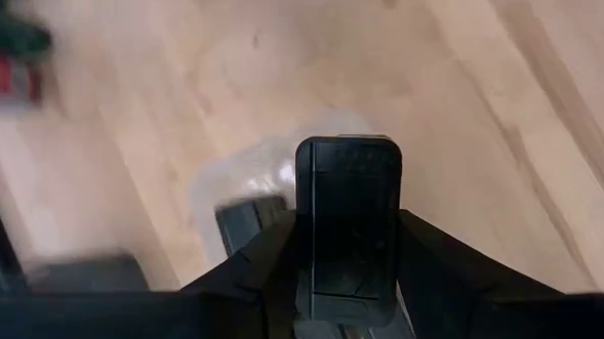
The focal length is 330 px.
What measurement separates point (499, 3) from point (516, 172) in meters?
0.149

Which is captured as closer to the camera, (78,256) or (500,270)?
(500,270)

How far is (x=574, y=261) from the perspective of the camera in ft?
0.864

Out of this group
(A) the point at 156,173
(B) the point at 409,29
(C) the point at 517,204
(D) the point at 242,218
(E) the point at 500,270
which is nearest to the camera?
(E) the point at 500,270

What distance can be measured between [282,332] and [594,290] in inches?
12.20

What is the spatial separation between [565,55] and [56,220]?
51.0cm

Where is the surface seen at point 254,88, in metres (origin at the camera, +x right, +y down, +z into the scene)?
(-0.045, -0.078, 0.321)

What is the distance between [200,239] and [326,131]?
0.523 feet

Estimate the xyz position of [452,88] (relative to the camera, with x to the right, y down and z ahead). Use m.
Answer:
(0.133, -0.071, 0.287)

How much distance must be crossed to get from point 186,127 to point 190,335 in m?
0.317

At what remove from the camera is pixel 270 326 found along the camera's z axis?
68 millimetres

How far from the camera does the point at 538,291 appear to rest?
5.6 centimetres

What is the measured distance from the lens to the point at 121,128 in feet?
1.130

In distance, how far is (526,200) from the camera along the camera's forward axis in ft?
0.893

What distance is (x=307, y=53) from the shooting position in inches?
12.31

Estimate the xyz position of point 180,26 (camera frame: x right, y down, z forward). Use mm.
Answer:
(-121, -144, 337)

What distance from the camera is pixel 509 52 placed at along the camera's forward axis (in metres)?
0.280

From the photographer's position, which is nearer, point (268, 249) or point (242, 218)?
point (268, 249)

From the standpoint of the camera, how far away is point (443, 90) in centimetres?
28.9

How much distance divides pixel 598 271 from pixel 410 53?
24.0 centimetres

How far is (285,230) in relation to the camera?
0.089 m

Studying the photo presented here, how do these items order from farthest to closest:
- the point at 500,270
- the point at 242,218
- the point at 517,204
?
the point at 517,204 > the point at 242,218 > the point at 500,270

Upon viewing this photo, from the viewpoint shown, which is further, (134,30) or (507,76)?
(134,30)
